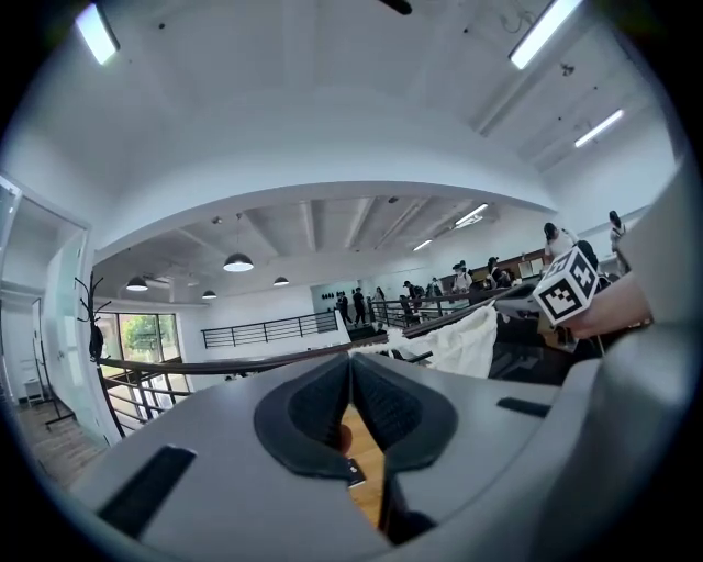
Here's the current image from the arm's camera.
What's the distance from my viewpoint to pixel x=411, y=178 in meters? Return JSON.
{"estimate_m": 1.26}
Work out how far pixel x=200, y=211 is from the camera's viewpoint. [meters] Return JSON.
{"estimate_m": 1.00}
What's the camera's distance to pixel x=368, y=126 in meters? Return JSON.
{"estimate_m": 1.33}
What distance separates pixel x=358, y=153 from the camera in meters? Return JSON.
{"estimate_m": 1.23}
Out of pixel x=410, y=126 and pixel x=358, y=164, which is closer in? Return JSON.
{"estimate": "pixel x=358, y=164"}
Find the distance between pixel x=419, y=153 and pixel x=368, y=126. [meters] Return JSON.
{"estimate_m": 0.58}
